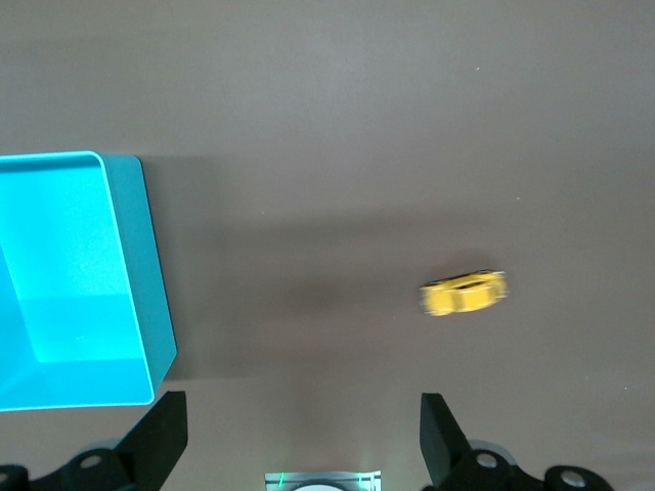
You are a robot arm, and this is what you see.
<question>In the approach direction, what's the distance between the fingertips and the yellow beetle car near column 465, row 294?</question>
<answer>36.2 centimetres</answer>
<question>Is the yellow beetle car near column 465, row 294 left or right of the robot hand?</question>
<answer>right</answer>
